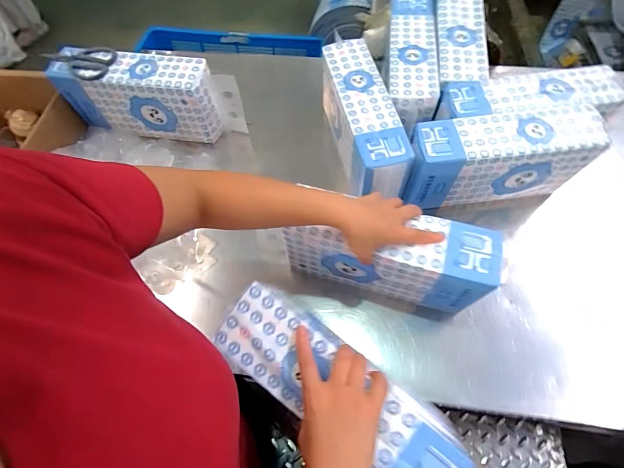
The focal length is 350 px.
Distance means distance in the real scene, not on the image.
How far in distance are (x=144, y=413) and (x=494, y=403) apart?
51.8cm

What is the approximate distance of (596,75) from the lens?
64.9cm

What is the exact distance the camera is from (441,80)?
67.0 cm

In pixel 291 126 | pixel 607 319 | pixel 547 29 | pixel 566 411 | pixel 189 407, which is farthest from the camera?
pixel 547 29

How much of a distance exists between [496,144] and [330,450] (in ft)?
1.70

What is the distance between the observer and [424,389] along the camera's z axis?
57.2 cm

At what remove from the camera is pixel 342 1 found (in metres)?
1.64

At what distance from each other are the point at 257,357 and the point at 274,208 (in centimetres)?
18.3

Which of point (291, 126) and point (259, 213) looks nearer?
point (259, 213)

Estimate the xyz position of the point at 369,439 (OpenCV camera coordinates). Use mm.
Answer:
(55, 195, 336)

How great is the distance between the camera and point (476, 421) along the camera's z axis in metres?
0.82

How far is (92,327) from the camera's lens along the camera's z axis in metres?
0.23

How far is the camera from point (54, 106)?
777mm

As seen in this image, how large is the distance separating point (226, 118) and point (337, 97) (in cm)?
26.8

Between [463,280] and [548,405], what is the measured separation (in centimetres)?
25.8

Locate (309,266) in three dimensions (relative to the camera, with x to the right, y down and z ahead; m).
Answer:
(-0.005, 0.057, 0.627)

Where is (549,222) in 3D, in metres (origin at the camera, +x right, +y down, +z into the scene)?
(0.474, -0.024, 0.706)

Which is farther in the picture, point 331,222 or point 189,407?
point 331,222

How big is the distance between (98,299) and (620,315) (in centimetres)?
79.6

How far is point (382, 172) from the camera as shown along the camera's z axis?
0.59 metres

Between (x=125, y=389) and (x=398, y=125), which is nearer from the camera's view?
(x=125, y=389)

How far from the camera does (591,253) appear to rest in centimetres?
67.6

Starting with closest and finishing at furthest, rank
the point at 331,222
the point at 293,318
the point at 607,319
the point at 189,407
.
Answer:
the point at 189,407
the point at 293,318
the point at 331,222
the point at 607,319
